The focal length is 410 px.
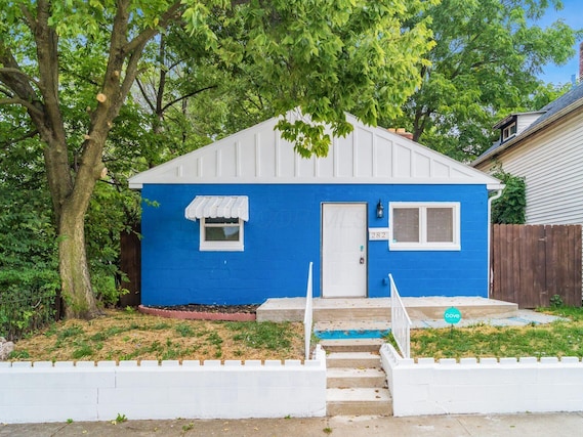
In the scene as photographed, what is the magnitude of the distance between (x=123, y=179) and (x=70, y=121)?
5.00 ft

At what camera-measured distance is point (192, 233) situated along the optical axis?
27.0ft

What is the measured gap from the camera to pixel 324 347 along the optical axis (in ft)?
18.2

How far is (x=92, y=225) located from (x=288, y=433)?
19.3 feet

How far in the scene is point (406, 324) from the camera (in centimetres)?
472

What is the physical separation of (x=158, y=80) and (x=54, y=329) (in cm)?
1147

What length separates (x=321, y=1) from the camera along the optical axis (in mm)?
4820

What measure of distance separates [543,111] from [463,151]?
5548 millimetres

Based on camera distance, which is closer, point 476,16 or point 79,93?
point 79,93

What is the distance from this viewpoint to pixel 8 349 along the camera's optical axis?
489cm

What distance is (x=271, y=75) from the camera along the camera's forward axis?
19.2 feet

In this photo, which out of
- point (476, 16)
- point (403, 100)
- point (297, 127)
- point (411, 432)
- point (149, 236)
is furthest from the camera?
point (476, 16)

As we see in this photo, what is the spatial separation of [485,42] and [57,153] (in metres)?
17.0

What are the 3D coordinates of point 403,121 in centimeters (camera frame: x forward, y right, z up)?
(1863, 507, 441)

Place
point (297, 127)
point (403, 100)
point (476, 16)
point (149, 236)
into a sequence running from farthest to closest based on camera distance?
1. point (476, 16)
2. point (149, 236)
3. point (297, 127)
4. point (403, 100)

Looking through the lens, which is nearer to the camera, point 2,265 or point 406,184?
point 2,265

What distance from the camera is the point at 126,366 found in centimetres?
434

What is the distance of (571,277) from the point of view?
28.6 ft

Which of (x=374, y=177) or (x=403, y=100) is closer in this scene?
(x=403, y=100)

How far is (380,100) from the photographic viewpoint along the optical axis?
5802 mm

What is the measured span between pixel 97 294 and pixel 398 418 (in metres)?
5.73

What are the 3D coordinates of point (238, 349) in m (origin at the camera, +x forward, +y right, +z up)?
(5.17, -0.66, -1.63)

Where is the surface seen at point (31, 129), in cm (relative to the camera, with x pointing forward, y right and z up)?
(795, -490, 168)
